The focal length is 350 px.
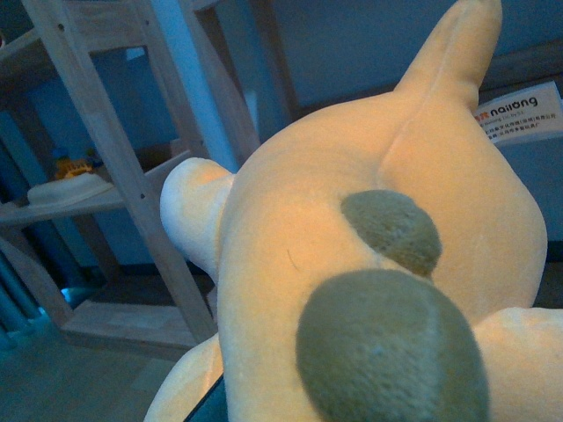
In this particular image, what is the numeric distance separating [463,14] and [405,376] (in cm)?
15.8

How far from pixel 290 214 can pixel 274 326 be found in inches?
0.94

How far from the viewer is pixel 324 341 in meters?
0.054

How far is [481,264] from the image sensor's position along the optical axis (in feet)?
0.338

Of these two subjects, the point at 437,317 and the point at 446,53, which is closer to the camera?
the point at 437,317

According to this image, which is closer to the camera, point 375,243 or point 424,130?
point 375,243

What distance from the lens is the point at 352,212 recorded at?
7.3 cm

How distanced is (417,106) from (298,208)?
0.273ft

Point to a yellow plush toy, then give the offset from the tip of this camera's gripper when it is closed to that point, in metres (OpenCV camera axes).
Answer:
[290,263], offset (-0.006, -0.013, -0.034)

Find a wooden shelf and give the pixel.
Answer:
(114,149)

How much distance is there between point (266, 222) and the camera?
76 millimetres

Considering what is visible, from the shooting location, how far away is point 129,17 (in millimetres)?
652

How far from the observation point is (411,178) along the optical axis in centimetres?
10.8

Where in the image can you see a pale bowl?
(66, 189)

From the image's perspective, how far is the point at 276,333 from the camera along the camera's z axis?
6.0 centimetres

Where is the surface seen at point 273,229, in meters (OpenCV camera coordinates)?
(-0.002, 0.003, 0.073)

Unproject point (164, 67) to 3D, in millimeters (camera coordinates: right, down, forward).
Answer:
(-233, -295, 693)

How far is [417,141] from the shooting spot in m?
0.118
